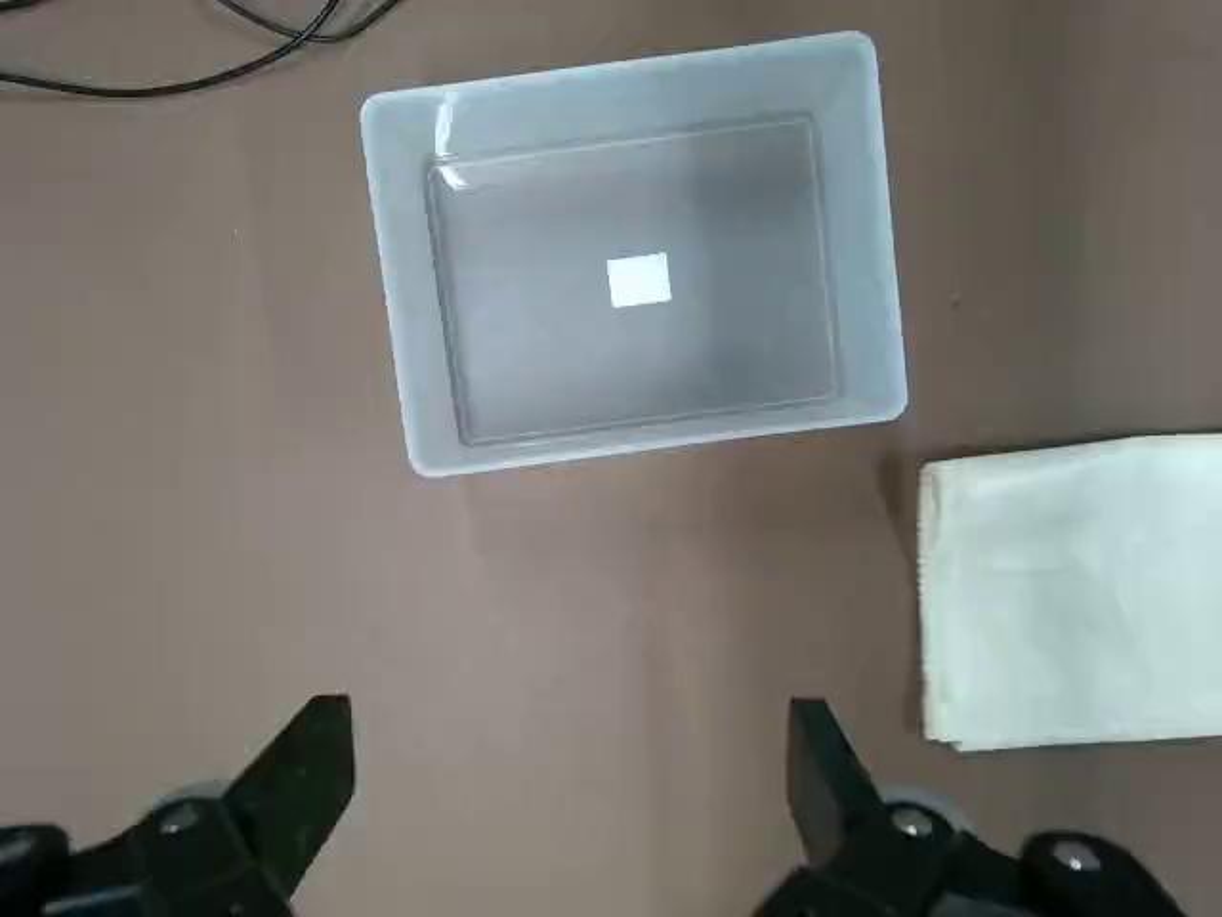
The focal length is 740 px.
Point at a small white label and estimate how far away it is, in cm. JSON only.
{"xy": [638, 281], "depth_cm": 56.8}
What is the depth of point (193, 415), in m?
0.577
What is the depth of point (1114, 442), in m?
0.565
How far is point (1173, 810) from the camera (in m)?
0.596
